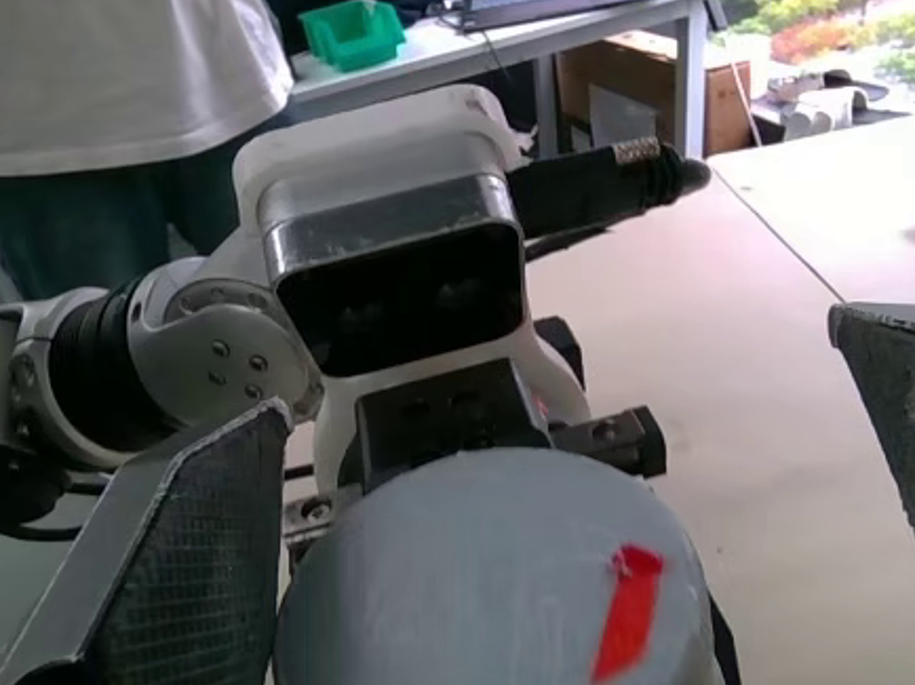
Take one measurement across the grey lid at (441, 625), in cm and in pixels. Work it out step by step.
Physical size ≈ 4.6 cm
Edges: (277, 653), (704, 583)
Size in pixels = √((704 - 277)² + (653 - 583)²) = 433 px
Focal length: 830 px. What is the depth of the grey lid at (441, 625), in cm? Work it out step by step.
Depth = focal length · physical size / size in pixels = 830 · 4.6 / 433 = 8.8 cm
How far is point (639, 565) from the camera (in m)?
0.087
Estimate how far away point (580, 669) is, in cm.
7.9
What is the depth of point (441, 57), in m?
1.261
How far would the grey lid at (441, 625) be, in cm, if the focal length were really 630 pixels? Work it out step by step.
Depth = focal length · physical size / size in pixels = 630 · 4.6 / 433 = 6.7 cm
